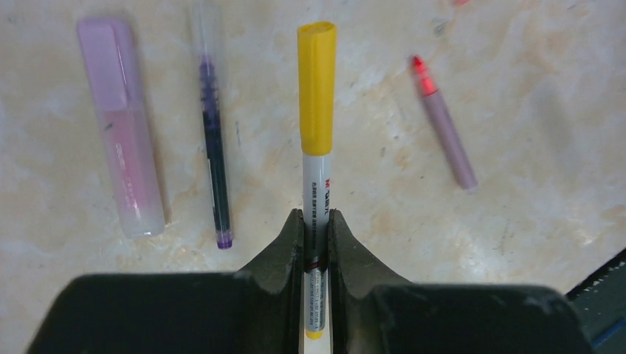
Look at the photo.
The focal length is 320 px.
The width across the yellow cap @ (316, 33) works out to 11 millimetres.
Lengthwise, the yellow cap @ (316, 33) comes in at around 41 millimetres.
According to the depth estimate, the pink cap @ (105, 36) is 154 millimetres from the camera.
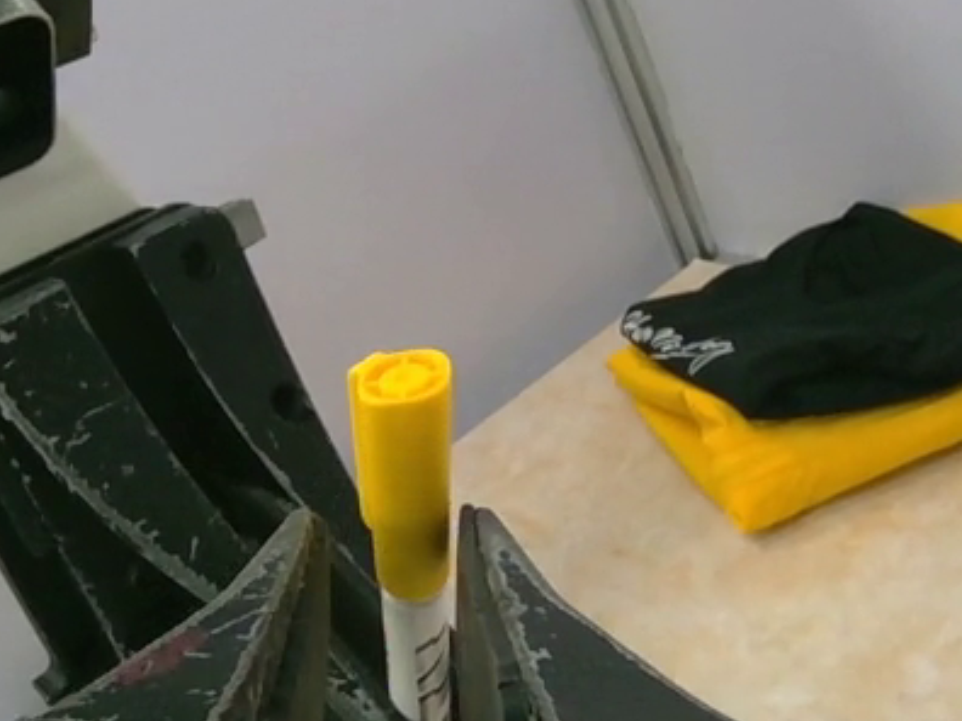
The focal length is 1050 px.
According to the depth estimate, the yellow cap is 128 millimetres from the camera.
